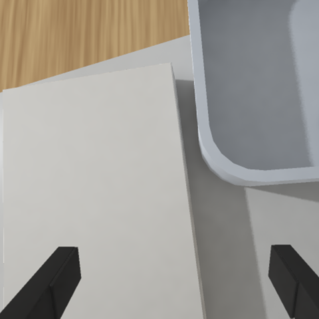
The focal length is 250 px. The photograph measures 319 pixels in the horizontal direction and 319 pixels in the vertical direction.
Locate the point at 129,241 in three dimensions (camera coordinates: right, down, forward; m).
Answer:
(-0.018, 0.052, 0.161)

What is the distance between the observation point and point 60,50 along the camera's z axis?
0.225 meters

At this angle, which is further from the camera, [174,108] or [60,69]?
[60,69]

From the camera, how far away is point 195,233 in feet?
0.589

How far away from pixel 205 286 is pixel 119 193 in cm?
8.8

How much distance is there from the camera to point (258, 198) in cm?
17.6

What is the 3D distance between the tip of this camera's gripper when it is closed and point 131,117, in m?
0.102

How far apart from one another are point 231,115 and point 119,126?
3.24 inches

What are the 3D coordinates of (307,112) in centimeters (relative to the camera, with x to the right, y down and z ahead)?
(10.9, -3.5, 17.7)

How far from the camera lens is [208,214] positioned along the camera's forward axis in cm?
18.0

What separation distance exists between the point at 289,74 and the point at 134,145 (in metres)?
0.129

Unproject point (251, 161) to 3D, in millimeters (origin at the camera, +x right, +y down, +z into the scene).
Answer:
(67, 2, 178)

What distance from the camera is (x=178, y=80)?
20.1 cm

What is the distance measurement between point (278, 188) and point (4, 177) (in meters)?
0.192

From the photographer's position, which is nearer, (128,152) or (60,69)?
(128,152)

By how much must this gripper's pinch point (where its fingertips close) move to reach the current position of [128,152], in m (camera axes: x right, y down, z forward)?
(-0.028, -0.048, 0.065)

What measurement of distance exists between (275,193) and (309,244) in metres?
0.041

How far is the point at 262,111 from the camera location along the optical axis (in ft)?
0.598

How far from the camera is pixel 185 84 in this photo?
7.83 inches

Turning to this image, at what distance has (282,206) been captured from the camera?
17.2 centimetres

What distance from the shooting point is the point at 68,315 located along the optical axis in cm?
16.0

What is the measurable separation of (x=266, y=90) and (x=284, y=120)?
2.7 centimetres
